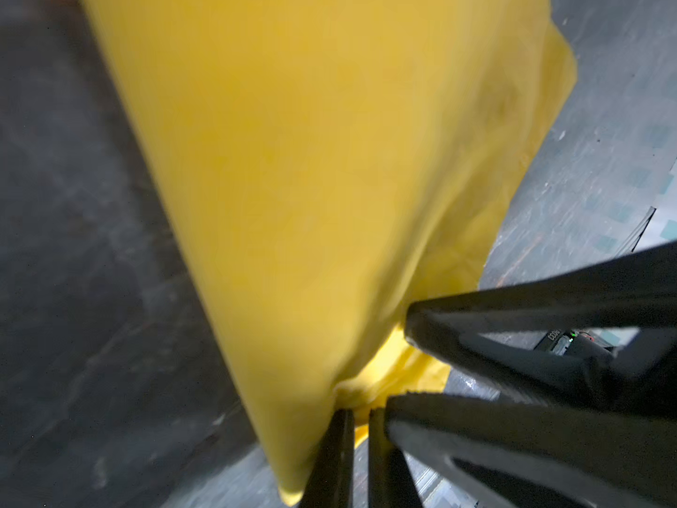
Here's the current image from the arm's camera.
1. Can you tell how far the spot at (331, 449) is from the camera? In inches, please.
3.0 inches
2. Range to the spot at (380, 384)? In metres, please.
0.095 metres
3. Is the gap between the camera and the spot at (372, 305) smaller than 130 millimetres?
yes
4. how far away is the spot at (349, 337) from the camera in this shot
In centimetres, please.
7.6 centimetres
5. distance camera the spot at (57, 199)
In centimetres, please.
4.2 centimetres
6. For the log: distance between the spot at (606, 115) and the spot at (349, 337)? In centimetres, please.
17.1 centimetres
